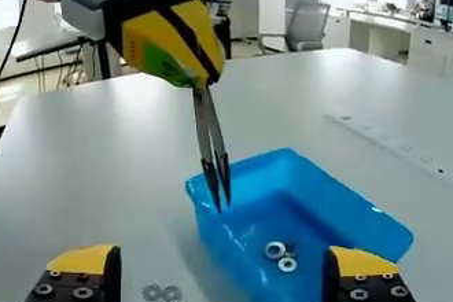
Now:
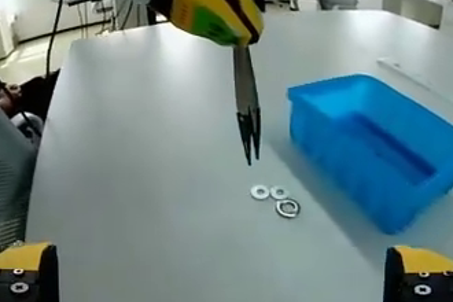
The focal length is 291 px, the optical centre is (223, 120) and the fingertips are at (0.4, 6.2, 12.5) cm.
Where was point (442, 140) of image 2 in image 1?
[373, 228]
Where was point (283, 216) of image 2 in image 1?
out of view
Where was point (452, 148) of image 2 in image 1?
[385, 239]
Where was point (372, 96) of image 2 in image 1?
[295, 173]
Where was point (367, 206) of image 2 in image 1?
out of view
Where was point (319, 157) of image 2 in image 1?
[220, 253]
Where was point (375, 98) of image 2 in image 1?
[298, 175]
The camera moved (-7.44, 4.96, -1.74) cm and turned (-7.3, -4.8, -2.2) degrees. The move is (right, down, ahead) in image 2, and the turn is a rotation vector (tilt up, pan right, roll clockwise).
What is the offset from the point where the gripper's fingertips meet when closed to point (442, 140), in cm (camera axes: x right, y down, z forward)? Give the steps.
Same point in image 1: (373, 228)
Lens distortion: too large to triangulate
Depth by eye ≈ 22.4 cm
Right of the camera ≈ 21.3 cm
Down from the camera ≈ 2.0 cm
From the fingertips = (right, down, depth) − fingertips = (21.3, 2.0, 22.4) − (0.4, 6.2, 12.5) = (20.9, -4.2, 9.9) cm
Between the fingers? no
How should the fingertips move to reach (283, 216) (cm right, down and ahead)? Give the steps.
Same point in image 1: out of view, so can't triangulate
Depth by eye ≈ 21.2 cm
Right of the camera ≈ 4.6 cm
Down from the camera ≈ 7.4 cm
From the fingertips = (right, down, depth) − fingertips = (4.6, 7.4, 21.2) − (0.4, 6.2, 12.5) = (4.2, 1.2, 8.7) cm
Between the fingers? no
